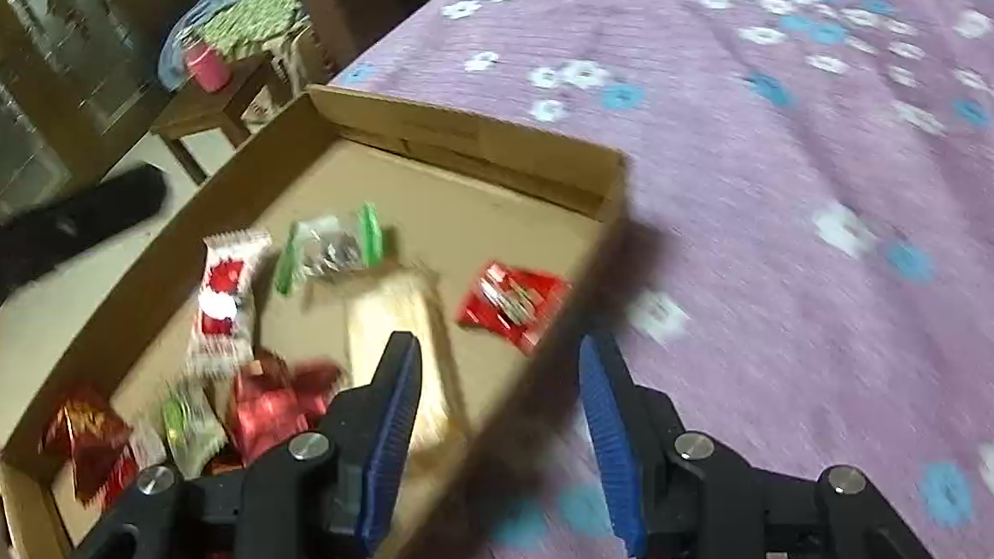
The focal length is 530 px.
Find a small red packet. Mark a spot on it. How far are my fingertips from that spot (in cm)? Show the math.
Where the fingertips would meet: pixel (502, 354), depth: about 12.9 cm
Small red packet: pixel (511, 293), depth: about 19.3 cm
Forward = object depth - fingertip depth = 19.3 - 12.9 = 6.4 cm
Right of the fingertips: about 0.4 cm
Down from the fingertips: about -0.5 cm
Total distance = sqrt(forward^2 + right^2 + down^2) = sqrt(6.4^2 + 0.4^2 + (-0.5)^2) = 6.4 cm
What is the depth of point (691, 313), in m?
0.179
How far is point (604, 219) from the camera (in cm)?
17.1
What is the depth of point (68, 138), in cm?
214.6
